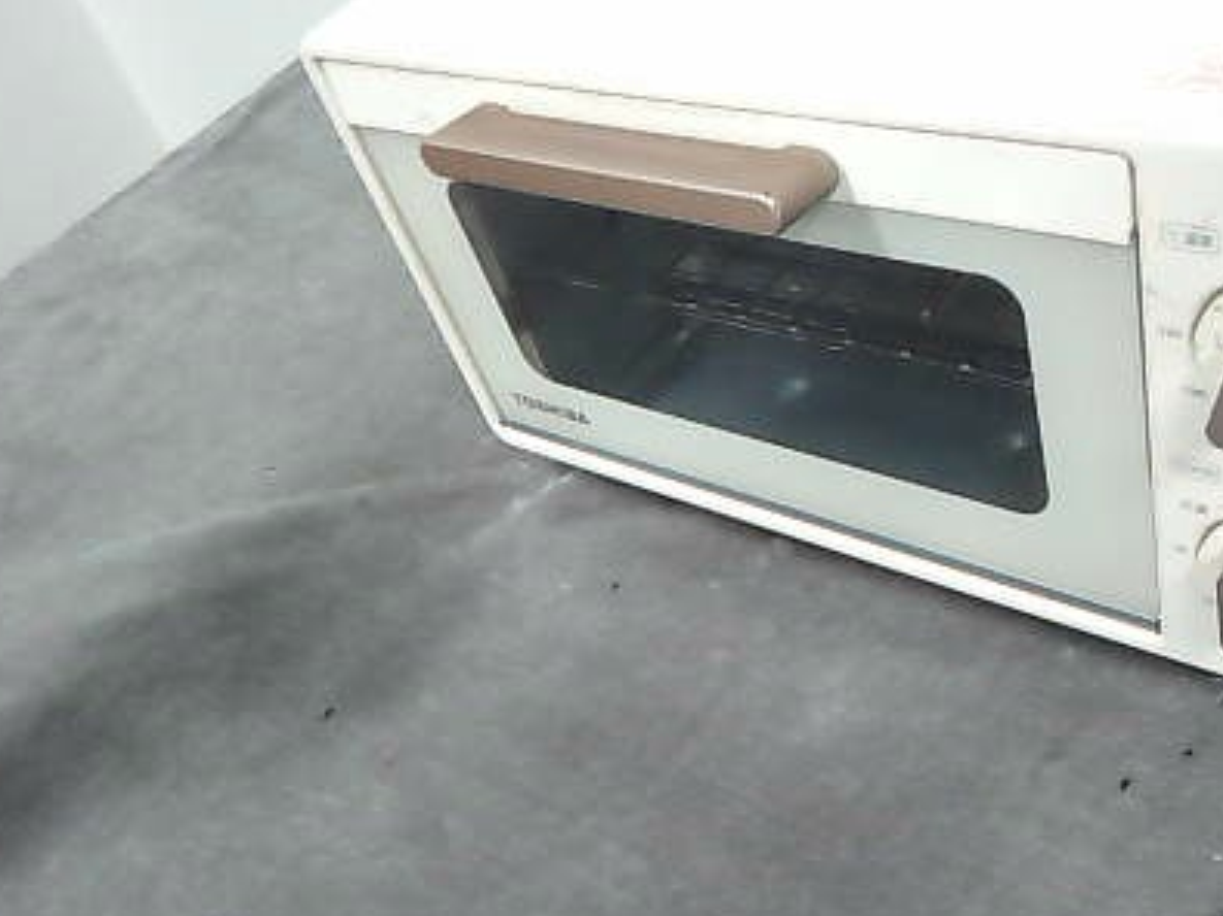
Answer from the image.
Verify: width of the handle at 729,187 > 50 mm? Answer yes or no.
No.
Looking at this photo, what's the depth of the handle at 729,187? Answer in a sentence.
From the lens, the handle at 729,187 is about 13.9 in away.
